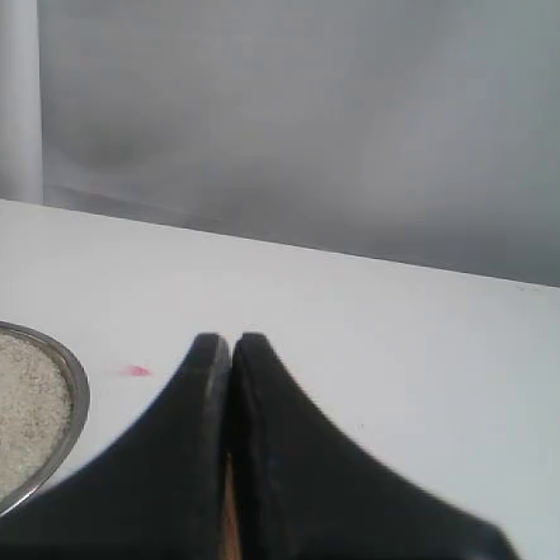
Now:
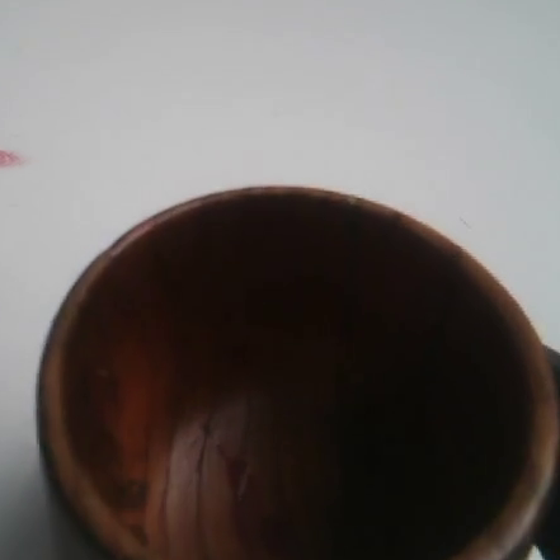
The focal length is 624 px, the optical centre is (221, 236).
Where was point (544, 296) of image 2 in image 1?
[389, 457]
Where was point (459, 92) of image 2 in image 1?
[372, 359]
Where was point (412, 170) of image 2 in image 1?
[339, 396]
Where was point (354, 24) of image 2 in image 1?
[323, 317]
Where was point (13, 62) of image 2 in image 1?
[141, 323]
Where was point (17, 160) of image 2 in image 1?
[148, 373]
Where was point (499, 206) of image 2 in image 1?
[379, 416]
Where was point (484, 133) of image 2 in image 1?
[380, 382]
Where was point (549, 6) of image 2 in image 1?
[434, 317]
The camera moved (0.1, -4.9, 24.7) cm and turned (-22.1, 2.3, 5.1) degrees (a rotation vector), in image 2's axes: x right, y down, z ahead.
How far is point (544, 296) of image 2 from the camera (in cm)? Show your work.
In image 1: (389, 457)
Lens distortion: small
Without the rotation = (389, 457) rotated by (22.1, -2.3, -5.1) degrees = (362, 194)
Disparity in x = 362 - 544 = -182 px
Pixels from centre = 362 - 221 = 141 px
Depth = (focal length * move right - pixels from centre * move ahead) / disparity = (624 * 0.1 - 141 * 24.7) / (-182) = (62.4 - 3482.7) / (-182) = -3420.3 / (-182) = 18.8 cm
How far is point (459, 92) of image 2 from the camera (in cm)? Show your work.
In image 1: (372, 359)
Lens distortion: small
Without the rotation = (372, 359) rotated by (22.1, -2.3, -5.1) degrees = (345, 103)
Disparity in x = 345 - 459 = -114 px
Pixels from centre = 345 - 221 = 124 px
Depth = (focal length * move right - pixels from centre * move ahead) / disparity = (624 * 0.1 - 124 * 24.7) / (-114) = (62.4 - 3062.8) / (-114) = -3000.4 / (-114) = 26.3 cm
